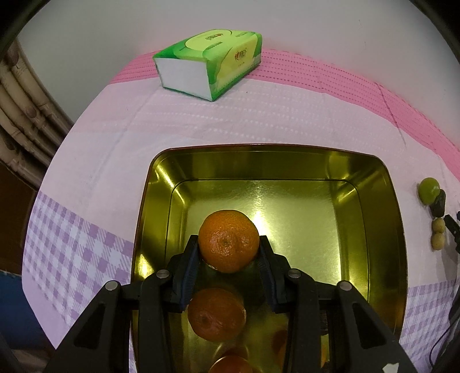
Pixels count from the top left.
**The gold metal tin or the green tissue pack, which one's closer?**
the gold metal tin

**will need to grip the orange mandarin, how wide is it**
39 millimetres

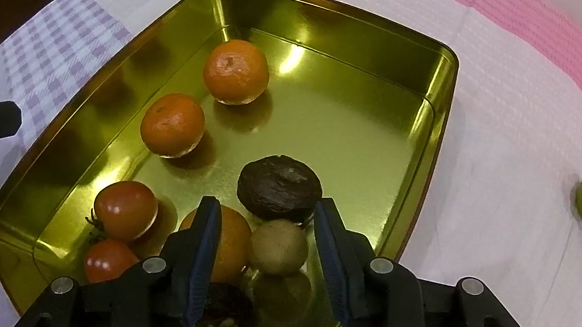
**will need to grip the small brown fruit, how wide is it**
25 millimetres

